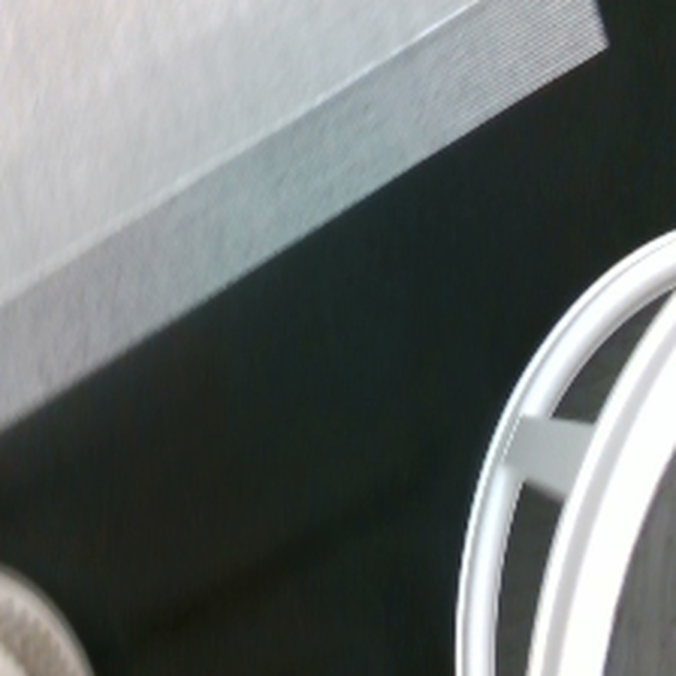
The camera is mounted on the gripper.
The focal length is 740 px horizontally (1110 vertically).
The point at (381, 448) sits 398 millimeters from the camera.
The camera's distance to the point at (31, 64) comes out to 406 millimeters.
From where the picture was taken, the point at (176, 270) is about 402 millimeters away.
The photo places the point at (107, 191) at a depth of 404 millimeters.
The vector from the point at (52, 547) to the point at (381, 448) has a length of 177 millimeters.
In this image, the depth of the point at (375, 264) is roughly 402 millimeters.
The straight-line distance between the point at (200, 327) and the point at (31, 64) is 132 millimeters.
